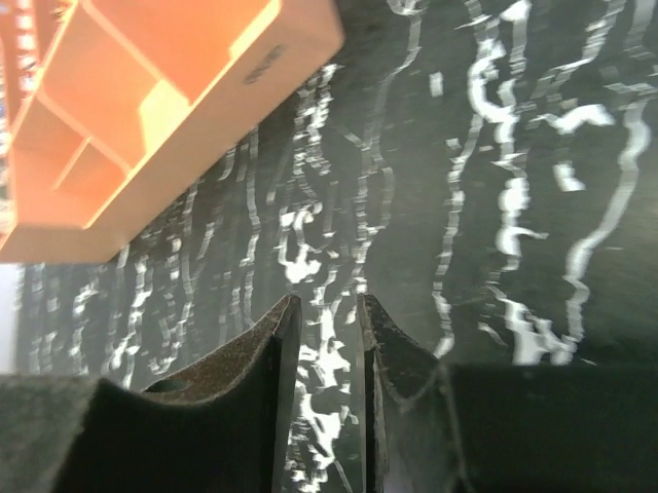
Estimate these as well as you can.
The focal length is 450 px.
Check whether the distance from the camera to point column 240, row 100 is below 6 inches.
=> no
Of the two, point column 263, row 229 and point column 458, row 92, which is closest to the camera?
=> point column 458, row 92
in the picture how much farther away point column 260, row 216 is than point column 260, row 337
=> ~6.5 inches
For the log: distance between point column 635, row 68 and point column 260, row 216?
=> ~7.7 inches
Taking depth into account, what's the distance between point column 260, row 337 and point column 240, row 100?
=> ~7.0 inches
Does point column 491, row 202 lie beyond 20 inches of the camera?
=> no
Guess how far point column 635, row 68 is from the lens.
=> ~5.4 inches
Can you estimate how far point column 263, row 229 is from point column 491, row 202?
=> ~5.6 inches
